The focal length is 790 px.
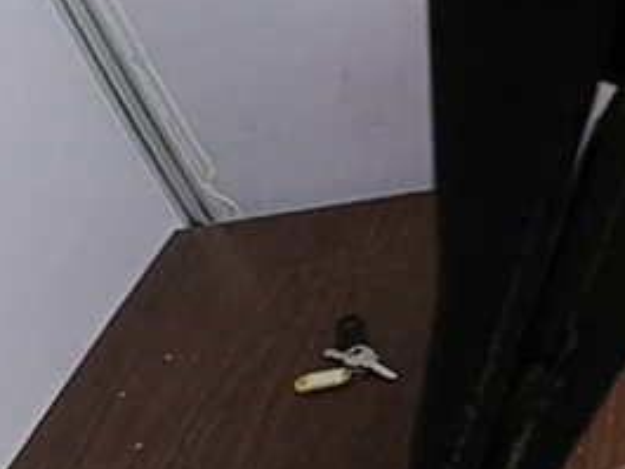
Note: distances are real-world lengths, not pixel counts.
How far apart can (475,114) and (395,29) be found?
27.81 inches

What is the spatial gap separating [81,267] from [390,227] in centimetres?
34.7

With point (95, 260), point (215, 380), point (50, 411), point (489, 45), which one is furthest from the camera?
point (95, 260)

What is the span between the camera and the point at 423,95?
0.790 meters

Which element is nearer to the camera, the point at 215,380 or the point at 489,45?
the point at 489,45

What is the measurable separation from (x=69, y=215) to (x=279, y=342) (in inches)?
12.08

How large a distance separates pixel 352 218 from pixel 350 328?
0.580ft

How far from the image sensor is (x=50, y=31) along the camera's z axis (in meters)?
0.853

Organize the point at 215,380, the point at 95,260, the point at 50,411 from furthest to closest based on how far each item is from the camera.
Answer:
the point at 95,260
the point at 50,411
the point at 215,380

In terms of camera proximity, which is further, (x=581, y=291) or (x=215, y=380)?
(x=215, y=380)

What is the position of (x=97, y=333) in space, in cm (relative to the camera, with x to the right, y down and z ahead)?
(-24.0, 11.0, 86.1)

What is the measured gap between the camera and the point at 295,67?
83.3cm

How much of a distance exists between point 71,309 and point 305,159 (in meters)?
0.313

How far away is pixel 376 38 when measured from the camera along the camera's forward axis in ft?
2.523

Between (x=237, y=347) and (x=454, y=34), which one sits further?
(x=237, y=347)

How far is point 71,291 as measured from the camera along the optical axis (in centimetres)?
84.3

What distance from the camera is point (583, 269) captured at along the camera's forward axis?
0.077m

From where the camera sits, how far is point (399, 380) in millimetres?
592

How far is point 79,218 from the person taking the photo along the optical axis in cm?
86.5

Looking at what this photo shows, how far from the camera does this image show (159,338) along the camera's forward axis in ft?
2.613

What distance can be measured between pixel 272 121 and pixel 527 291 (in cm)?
82.8

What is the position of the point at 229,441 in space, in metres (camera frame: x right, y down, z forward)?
(-0.068, 0.165, 0.620)

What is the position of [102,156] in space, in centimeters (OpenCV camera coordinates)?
(-24.6, -8.9, 90.5)
